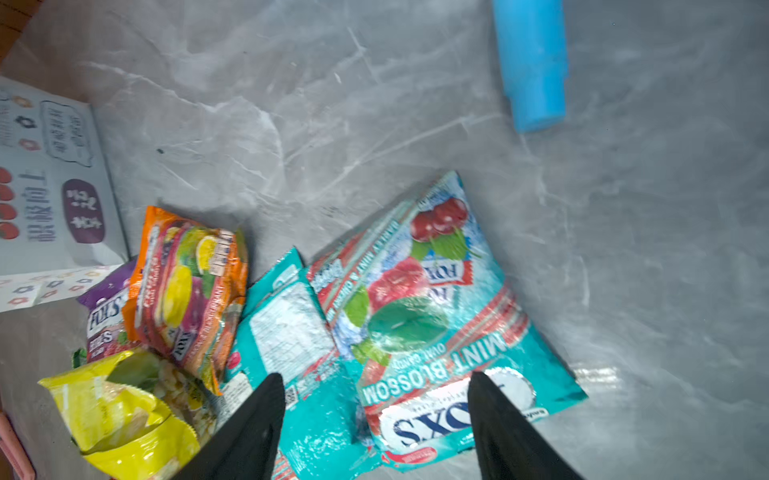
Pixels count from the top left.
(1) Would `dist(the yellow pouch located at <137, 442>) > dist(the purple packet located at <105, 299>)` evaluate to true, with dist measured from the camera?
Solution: No
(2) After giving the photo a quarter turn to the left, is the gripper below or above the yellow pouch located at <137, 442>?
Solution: Above
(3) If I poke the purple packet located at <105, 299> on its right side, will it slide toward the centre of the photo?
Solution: No
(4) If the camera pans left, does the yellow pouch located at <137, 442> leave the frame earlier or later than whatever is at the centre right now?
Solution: Later
